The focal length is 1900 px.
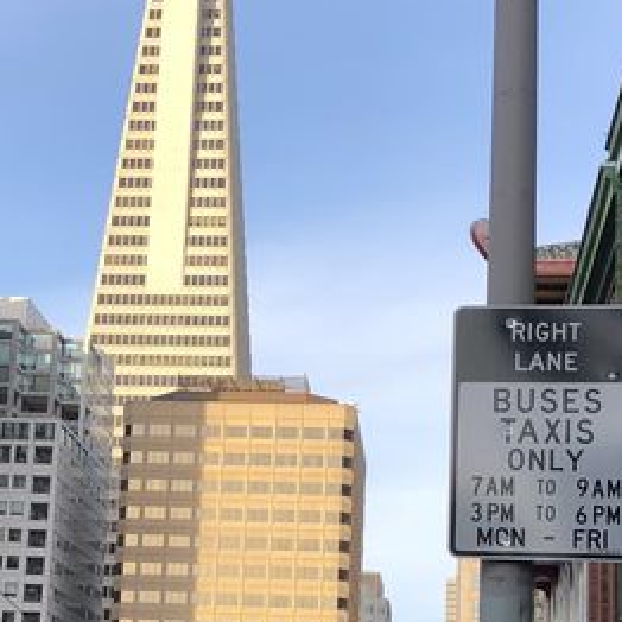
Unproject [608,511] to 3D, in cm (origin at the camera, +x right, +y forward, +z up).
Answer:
(106, 683, -71)

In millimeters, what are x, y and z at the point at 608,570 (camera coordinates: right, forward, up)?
(4677, 30202, -4086)

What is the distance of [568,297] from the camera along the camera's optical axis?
37536mm

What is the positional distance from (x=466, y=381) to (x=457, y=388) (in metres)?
0.04

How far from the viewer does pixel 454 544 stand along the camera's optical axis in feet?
22.3

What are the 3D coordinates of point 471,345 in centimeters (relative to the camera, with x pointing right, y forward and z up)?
(59, 706, -13)

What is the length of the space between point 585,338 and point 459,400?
51 centimetres

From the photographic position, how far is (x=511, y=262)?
7.14 m

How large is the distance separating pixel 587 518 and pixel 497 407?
516 millimetres

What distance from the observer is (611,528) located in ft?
22.3

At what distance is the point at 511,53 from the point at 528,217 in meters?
0.64

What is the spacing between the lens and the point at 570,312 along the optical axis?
700cm

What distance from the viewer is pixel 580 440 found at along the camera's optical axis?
22.7 feet

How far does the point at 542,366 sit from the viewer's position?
7002mm

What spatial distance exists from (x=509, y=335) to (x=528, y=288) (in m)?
0.26

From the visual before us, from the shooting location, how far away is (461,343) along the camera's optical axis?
279 inches

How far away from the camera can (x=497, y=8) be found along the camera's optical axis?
24.3 ft

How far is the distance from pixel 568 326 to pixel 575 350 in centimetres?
9
